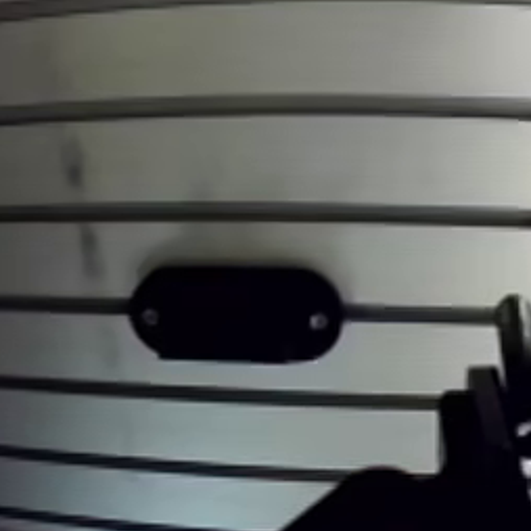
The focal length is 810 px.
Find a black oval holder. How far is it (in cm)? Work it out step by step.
Location: (216, 312)
Edges: (130, 314), (343, 314)
Apparent span = 343 − 130 = 213 px
Physical span ≈ 10.4 cm
Depth = focal length × physical span ÷ apparent span = 810 × 10.4 ÷ 213 = 39.5 cm
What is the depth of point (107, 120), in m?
0.34
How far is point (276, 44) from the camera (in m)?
0.32
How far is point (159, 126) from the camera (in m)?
0.34
